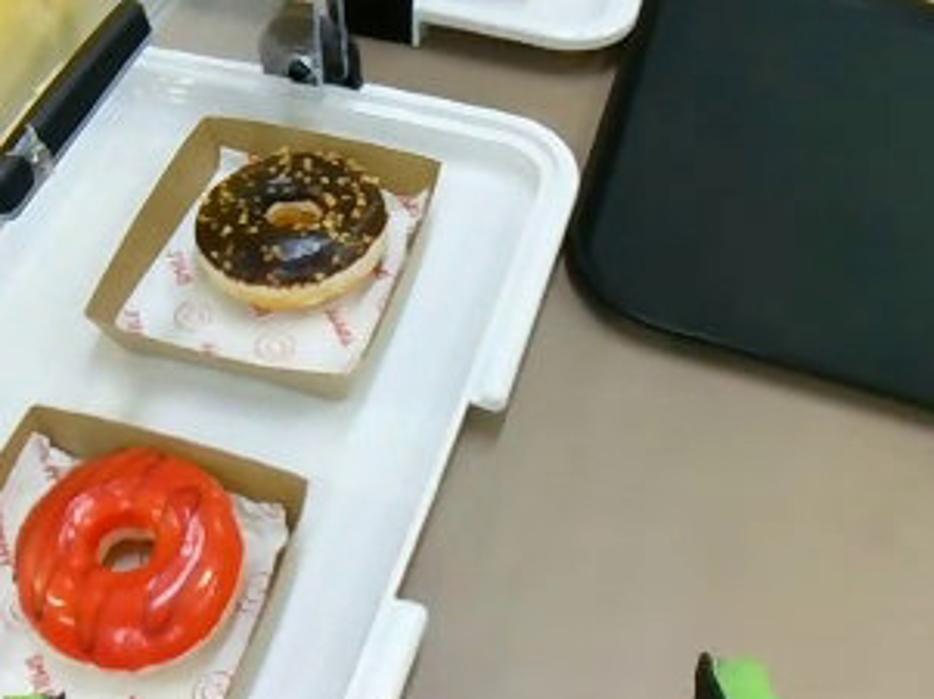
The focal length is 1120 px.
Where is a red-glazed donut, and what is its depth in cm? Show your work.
Location: (116, 619)
Edge pixels: (17, 559), (240, 559)
Span in the image = 240 − 17 = 223 px
Actual span ≈ 8.9 cm
Distance = focal length × actual span / span in the image = 1120 × 8.9 / 223 = 44.7 cm
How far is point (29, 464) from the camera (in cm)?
47.4
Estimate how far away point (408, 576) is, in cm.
45.5
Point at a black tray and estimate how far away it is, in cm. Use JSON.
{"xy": [811, 191], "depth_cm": 56.2}
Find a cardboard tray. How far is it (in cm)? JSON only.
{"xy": [404, 175], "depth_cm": 55.7}
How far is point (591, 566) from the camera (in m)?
0.45
